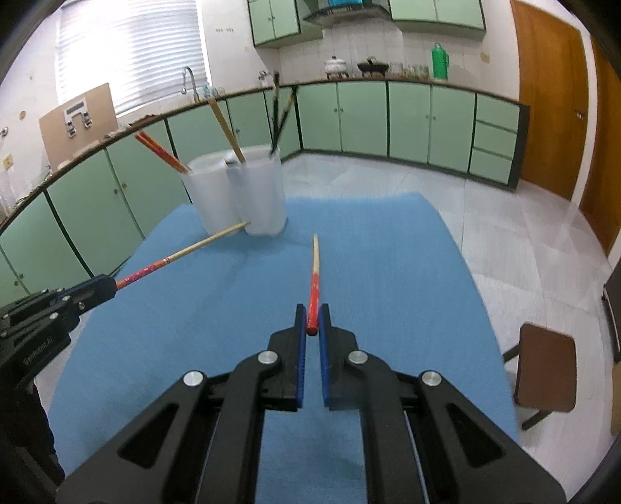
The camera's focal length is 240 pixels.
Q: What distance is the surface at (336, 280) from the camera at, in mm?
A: around 277 millimetres
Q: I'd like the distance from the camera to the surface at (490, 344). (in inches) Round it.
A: around 7 inches
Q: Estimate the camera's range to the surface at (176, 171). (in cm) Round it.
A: around 128 centimetres
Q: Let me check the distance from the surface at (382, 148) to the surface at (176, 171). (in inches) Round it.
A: around 65 inches
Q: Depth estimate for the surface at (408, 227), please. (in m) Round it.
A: around 0.34 metres
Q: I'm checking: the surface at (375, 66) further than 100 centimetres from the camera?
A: yes
